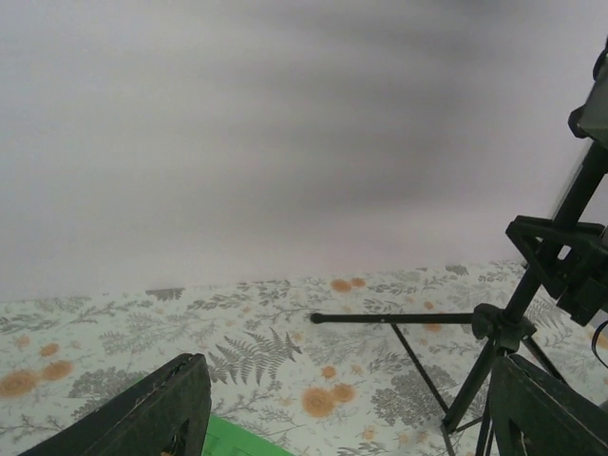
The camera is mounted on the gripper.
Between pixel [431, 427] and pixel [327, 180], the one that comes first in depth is pixel [431, 427].
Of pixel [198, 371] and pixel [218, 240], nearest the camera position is pixel [198, 371].
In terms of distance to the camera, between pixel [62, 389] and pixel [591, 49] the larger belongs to pixel [591, 49].
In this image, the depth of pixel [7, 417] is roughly 48.2 centimeters.
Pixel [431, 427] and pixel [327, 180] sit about 40.0 centimeters from each other.
